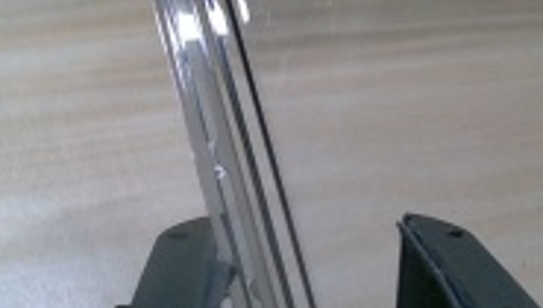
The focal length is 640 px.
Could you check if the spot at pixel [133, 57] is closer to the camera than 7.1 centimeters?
No

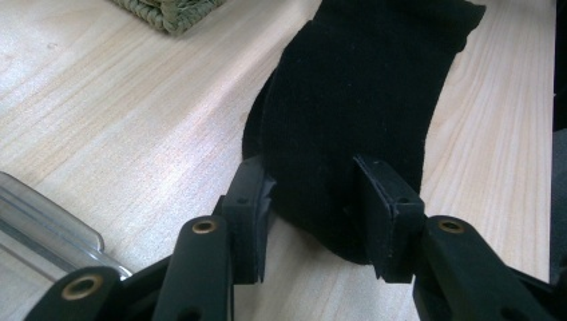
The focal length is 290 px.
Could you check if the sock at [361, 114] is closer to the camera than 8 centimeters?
No

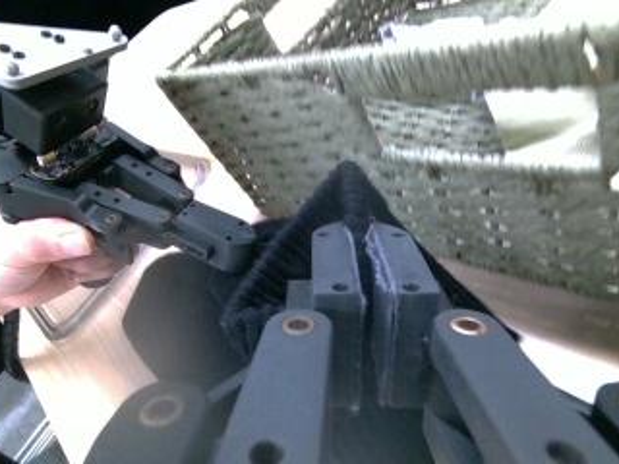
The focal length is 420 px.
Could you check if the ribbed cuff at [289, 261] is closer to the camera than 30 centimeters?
Yes

